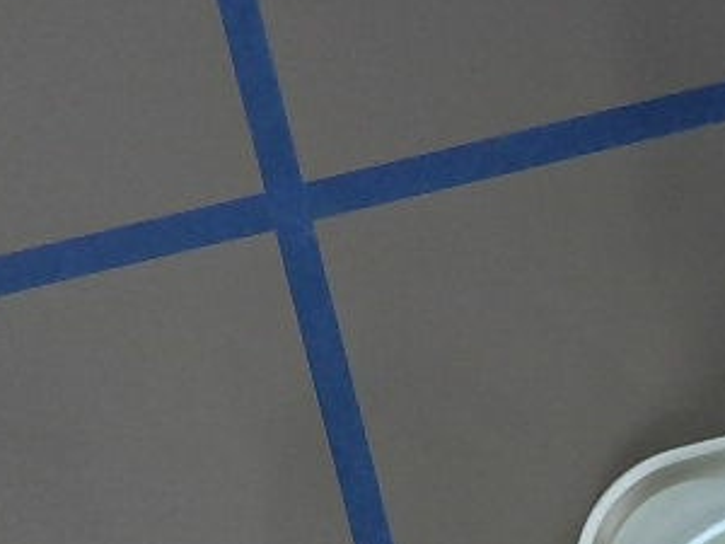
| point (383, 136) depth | 293 mm |
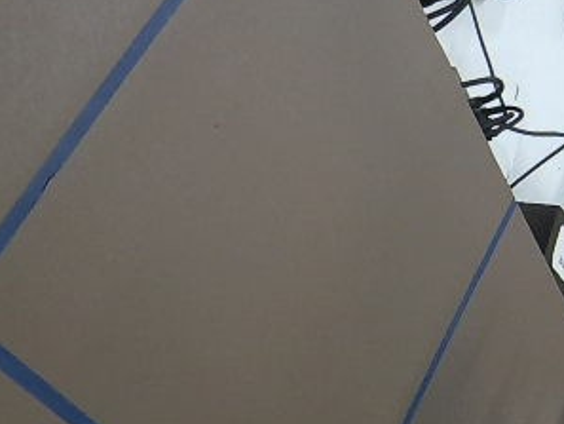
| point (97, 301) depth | 476 mm |
